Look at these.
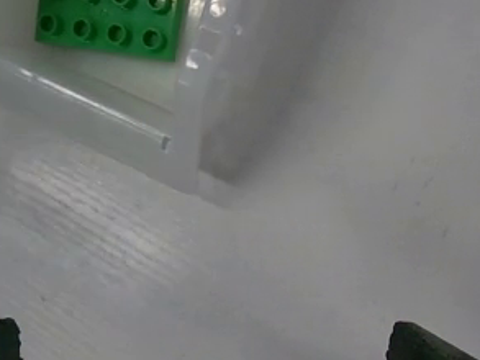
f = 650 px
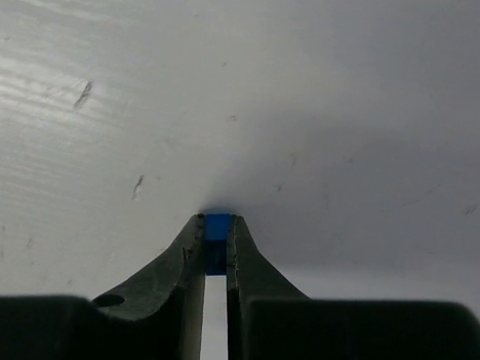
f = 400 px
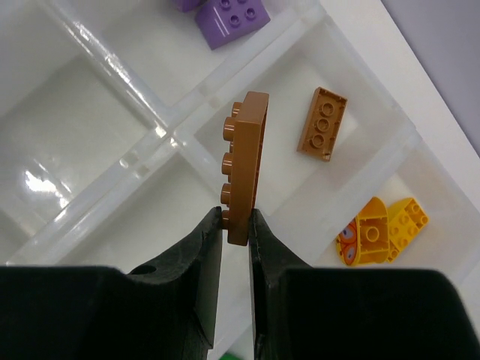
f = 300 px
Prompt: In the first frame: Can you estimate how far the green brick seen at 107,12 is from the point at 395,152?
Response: 13.8 centimeters

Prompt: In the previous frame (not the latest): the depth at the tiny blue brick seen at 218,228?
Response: 13.1 centimeters

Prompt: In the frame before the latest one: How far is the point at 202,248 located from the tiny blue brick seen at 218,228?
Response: 1.6 centimeters

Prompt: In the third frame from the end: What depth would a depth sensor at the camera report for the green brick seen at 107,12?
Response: 28.6 centimeters

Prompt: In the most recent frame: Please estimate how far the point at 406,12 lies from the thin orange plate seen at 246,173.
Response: 29.0 centimeters

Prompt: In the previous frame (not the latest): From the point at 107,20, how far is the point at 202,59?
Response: 3.0 centimeters

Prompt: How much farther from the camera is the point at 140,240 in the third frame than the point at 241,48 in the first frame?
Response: 4.2 centimeters

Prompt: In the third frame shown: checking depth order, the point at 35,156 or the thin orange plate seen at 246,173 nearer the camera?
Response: the thin orange plate seen at 246,173

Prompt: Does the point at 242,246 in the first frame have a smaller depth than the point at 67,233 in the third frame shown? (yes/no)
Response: no

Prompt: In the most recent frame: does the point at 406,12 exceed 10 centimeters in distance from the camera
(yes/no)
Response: yes

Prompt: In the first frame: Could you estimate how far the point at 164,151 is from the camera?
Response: 25.1 centimeters

